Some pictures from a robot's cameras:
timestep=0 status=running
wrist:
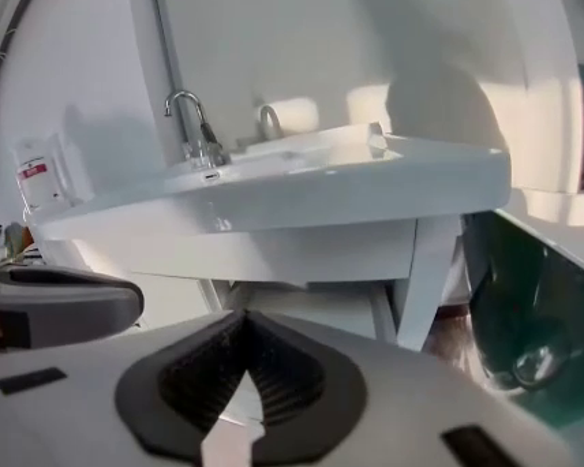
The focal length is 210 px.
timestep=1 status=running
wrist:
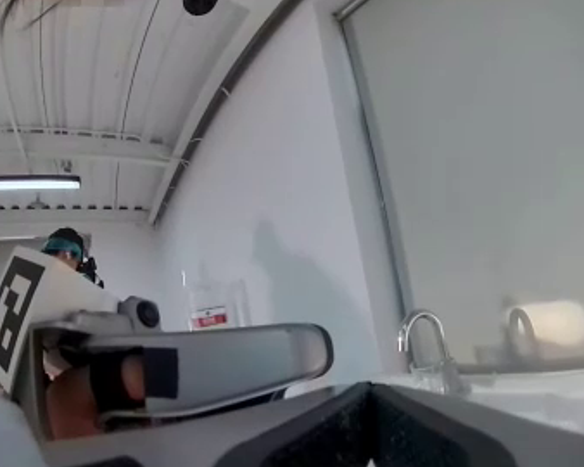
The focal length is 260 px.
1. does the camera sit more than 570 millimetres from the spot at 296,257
yes
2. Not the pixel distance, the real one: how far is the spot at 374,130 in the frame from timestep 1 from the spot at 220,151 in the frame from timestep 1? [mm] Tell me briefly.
Best guess: 1381 millimetres.
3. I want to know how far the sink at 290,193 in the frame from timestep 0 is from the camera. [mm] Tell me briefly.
Around 178 millimetres.
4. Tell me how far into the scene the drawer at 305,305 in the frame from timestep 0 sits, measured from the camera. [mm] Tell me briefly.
The camera is 385 millimetres from the drawer at 305,305 in the frame from timestep 0.
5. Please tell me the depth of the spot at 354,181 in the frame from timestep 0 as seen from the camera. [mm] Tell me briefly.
The camera is 166 millimetres from the spot at 354,181 in the frame from timestep 0.
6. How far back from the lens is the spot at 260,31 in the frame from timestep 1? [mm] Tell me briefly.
It's roughly 1619 millimetres from the lens.
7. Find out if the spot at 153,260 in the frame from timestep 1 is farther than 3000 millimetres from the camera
yes
